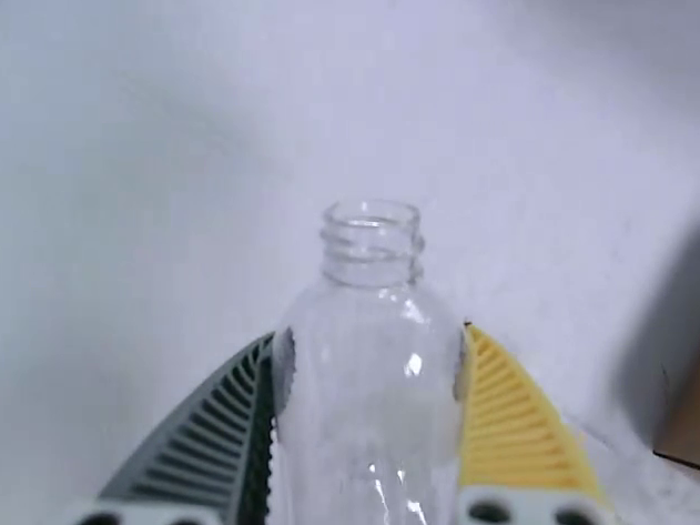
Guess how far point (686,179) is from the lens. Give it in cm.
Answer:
The depth is 29.9 cm.
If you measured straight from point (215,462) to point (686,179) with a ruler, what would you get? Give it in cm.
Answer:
31.6 cm or so.
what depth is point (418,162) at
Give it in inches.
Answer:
I'd estimate 12.0 in.
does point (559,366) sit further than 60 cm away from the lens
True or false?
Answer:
False.
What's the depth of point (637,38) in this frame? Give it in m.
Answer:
The camera is 0.318 m from point (637,38).
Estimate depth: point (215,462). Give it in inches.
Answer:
The depth is 3.9 in.
